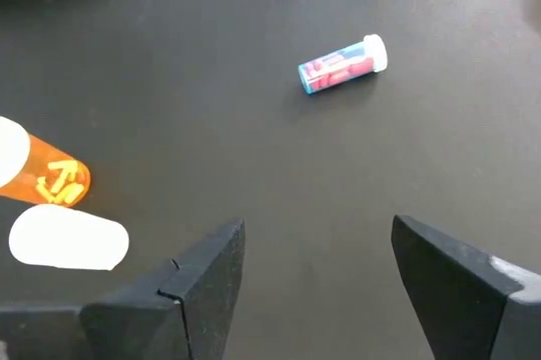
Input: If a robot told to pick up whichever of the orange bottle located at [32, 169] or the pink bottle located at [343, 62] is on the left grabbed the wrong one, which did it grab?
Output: The pink bottle.
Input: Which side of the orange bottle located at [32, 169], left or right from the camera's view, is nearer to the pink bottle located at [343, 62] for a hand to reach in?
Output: Right.
